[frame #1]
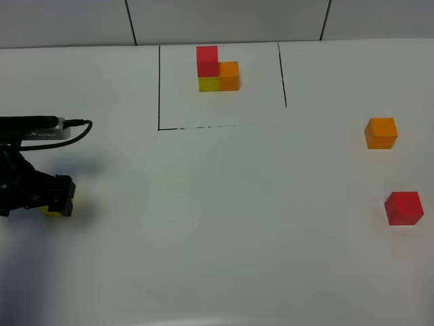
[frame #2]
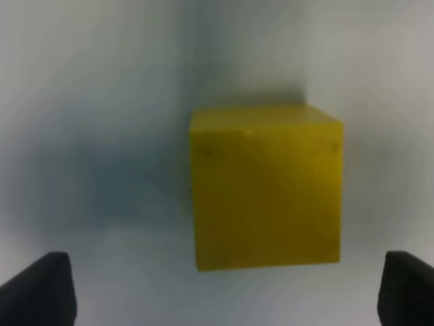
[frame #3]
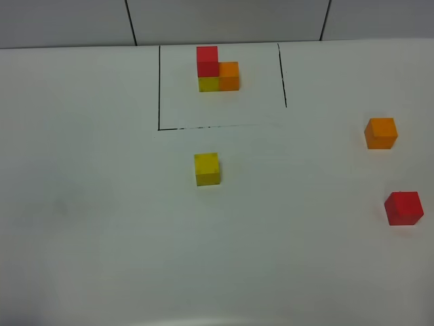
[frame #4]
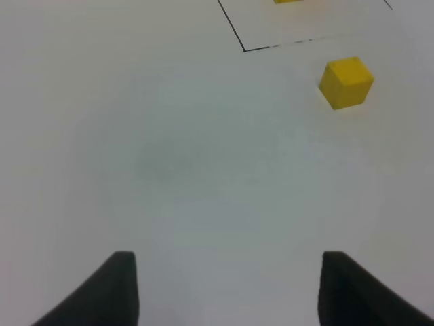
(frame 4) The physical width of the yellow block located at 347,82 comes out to 60 mm.
